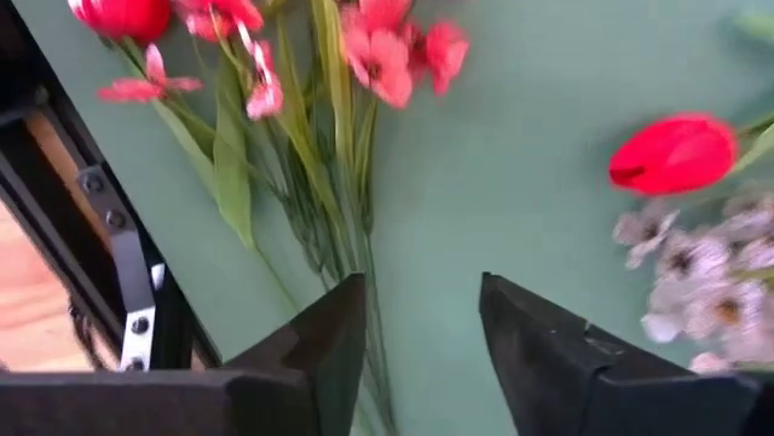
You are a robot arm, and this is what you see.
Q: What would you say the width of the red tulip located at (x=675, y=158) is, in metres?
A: 0.030 m.
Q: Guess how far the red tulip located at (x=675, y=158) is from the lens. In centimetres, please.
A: 14.9 cm.
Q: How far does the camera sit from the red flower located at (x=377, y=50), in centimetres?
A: 15.2 cm.
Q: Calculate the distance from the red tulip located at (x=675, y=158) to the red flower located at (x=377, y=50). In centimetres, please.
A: 12.2 cm.
